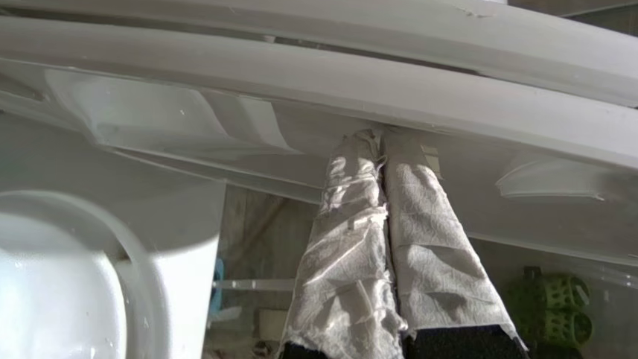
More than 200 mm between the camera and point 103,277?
Yes

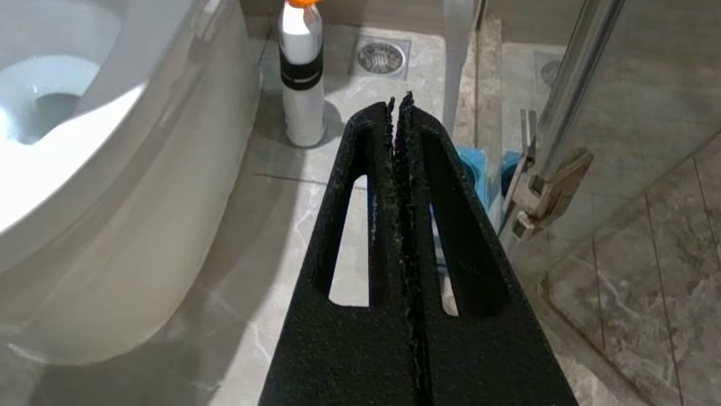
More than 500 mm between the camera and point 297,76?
Yes

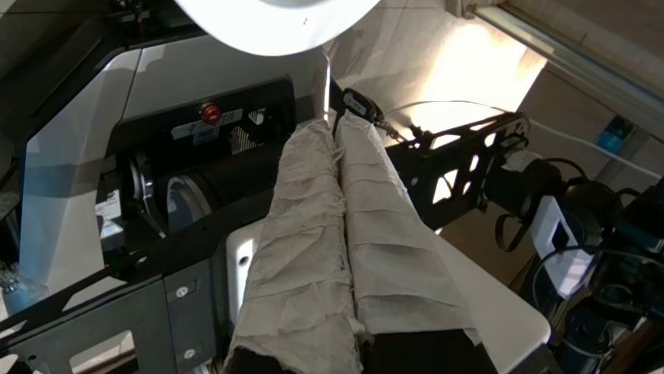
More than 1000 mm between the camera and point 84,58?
No

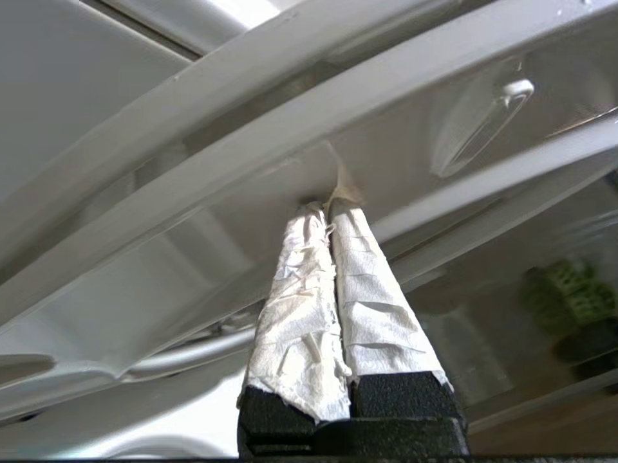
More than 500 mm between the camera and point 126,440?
No

